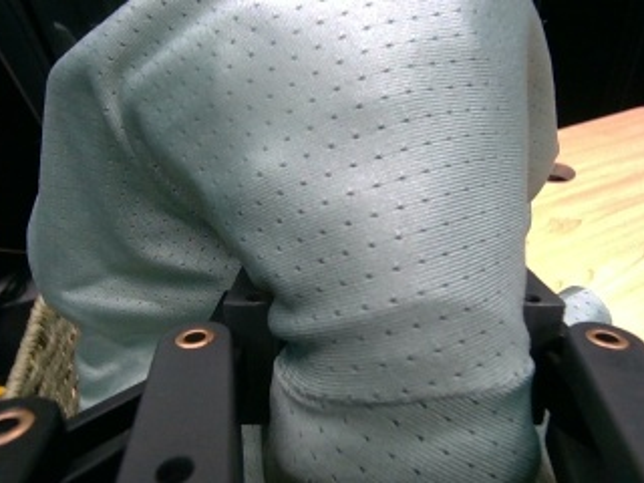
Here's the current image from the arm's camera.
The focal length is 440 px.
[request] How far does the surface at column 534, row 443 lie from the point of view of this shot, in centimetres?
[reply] 7.1 centimetres
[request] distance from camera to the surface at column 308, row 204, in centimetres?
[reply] 7.0 centimetres
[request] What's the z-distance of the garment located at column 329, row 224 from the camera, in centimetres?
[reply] 6.9 centimetres
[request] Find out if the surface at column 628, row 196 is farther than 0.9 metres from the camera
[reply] no
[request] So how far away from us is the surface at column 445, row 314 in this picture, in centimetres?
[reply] 6.7 centimetres
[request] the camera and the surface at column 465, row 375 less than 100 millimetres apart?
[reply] yes
